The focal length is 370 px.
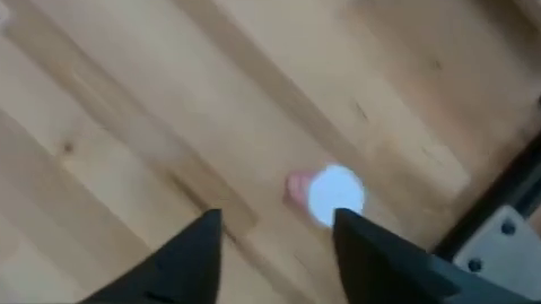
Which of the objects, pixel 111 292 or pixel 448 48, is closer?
pixel 111 292

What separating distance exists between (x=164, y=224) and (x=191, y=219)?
16mm

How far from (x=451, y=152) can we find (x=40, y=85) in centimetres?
25.6

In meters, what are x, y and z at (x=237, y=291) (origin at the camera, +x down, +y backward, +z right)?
(0.087, -0.225, -0.021)

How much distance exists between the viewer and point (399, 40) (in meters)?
0.239

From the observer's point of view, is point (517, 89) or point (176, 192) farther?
point (517, 89)

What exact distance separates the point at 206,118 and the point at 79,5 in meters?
0.096

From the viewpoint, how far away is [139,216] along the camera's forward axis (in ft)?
0.706

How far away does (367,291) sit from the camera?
85mm

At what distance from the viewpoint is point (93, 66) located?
210 mm

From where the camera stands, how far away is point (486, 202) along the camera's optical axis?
0.790 ft

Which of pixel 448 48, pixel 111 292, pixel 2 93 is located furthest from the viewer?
pixel 448 48

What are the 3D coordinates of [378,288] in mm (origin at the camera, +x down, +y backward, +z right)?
(29, -79, 23)

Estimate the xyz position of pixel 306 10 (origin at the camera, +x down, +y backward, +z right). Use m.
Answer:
(-0.086, -0.229, 0.022)

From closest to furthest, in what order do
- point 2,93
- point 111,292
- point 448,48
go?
1. point 111,292
2. point 2,93
3. point 448,48

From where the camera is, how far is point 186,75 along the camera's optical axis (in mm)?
218

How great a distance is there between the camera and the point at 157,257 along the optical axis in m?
0.072

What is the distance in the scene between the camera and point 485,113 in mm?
249

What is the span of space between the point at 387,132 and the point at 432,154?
1.32 inches

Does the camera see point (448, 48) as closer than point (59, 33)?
No

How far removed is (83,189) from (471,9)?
26.8 cm

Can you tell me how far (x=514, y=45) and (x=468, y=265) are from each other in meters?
0.147

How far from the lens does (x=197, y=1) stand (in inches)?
8.61
